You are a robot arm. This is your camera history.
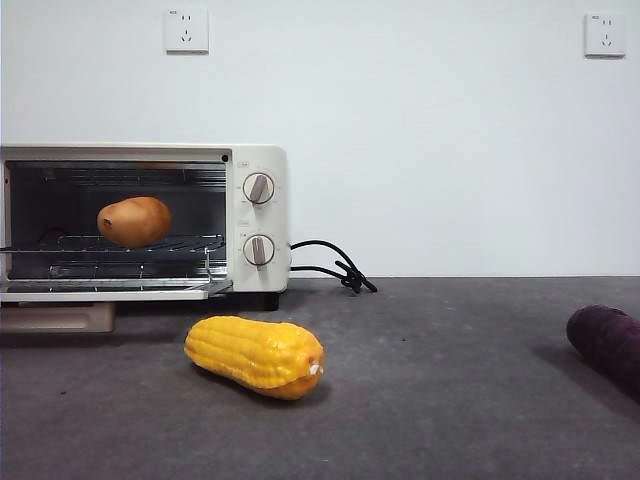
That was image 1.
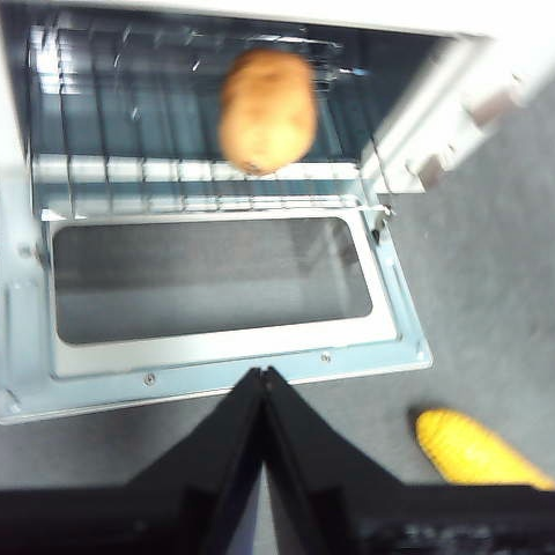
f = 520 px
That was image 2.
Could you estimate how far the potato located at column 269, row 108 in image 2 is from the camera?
around 0.319 metres

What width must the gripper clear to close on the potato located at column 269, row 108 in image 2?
around 0.063 metres

